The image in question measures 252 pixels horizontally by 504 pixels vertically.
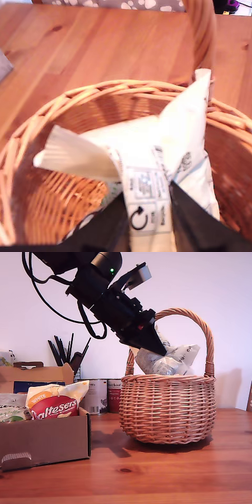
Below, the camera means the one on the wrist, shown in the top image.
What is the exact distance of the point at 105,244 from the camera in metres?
0.08

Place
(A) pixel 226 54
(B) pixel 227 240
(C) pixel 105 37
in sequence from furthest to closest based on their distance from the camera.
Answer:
1. (C) pixel 105 37
2. (A) pixel 226 54
3. (B) pixel 227 240

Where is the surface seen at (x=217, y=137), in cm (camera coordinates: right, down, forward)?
(6.5, 0.8, 20.2)

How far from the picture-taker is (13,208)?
0.20 m

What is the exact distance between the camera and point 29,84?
0.43 m

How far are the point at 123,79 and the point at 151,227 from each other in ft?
1.07

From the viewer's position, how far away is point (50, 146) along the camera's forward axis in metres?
0.12

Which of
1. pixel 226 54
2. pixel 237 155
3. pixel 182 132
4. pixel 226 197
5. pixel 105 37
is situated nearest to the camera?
pixel 182 132

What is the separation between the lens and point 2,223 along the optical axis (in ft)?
0.62

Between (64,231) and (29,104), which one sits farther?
(29,104)

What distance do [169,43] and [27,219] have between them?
30.8 centimetres

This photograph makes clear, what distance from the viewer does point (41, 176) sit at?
0.25 m

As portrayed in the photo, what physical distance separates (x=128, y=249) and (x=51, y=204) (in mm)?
177

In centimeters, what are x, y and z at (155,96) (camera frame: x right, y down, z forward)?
(2.3, -2.3, 22.7)

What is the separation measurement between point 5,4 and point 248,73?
478 millimetres

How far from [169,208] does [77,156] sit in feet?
0.14

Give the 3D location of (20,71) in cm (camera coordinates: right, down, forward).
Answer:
(-16.0, -8.4, 45.4)

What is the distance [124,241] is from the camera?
0.307 ft

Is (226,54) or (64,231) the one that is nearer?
(64,231)

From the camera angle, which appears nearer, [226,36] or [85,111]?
[85,111]

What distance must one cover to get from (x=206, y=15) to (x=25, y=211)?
0.19 meters

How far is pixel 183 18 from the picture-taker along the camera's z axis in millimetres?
449

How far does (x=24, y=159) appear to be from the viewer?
219 mm
